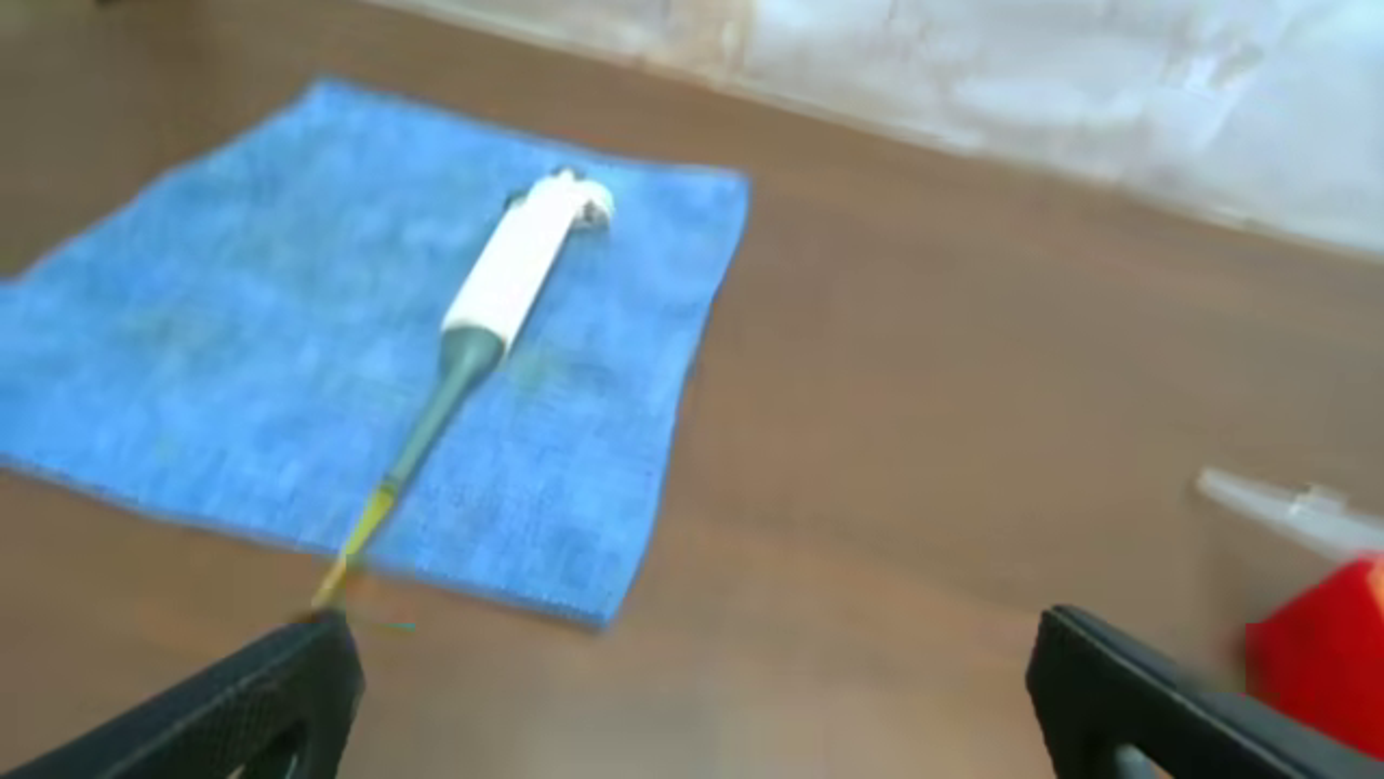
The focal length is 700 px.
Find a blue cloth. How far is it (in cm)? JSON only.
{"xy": [219, 334], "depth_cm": 30.2}
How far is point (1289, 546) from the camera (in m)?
0.317
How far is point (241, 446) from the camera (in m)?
0.266
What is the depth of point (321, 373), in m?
0.294
